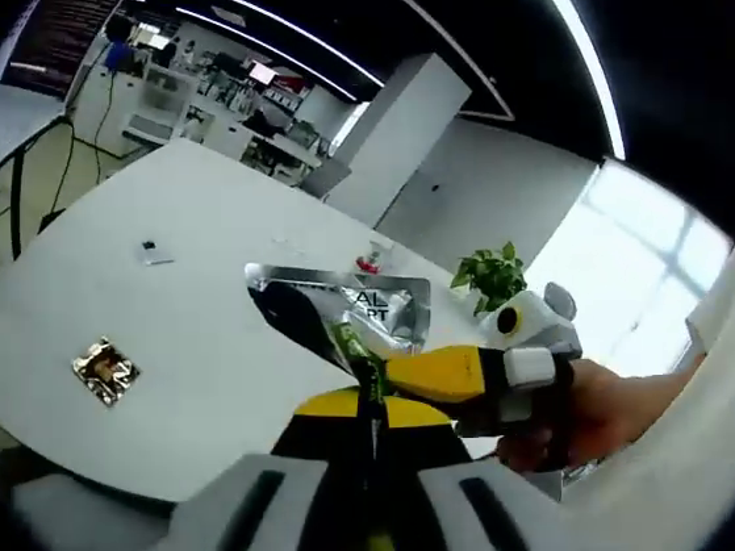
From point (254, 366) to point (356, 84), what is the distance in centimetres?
623.1

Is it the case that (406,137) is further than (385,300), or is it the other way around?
(406,137)

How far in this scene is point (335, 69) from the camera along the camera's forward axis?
180.74 inches

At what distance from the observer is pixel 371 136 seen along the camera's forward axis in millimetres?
2699

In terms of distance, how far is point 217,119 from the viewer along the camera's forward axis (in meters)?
1.79

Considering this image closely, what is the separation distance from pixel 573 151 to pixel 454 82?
1.61 meters

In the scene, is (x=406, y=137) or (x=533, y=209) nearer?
(x=533, y=209)

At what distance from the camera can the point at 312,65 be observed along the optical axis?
4575 mm

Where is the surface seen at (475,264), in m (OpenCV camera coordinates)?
(0.466, -0.044, 1.138)

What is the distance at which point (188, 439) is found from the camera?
189mm

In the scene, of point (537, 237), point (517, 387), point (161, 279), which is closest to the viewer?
point (517, 387)

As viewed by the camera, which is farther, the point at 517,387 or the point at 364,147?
the point at 364,147

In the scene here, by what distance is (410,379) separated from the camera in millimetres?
122

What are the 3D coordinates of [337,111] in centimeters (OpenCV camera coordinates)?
(-68.3, -361.7, 532.7)

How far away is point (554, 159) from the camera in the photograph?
238.7cm

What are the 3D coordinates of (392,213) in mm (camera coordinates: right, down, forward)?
(368, -914, 4025)

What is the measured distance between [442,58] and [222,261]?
3.50 m

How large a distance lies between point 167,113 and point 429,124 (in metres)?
2.67

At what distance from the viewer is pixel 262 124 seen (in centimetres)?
208.9

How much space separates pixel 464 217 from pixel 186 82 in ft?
10.03

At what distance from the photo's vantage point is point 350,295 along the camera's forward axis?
5.15 inches

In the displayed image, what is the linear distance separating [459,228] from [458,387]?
126.51 inches

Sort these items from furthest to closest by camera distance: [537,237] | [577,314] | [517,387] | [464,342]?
[537,237], [577,314], [464,342], [517,387]
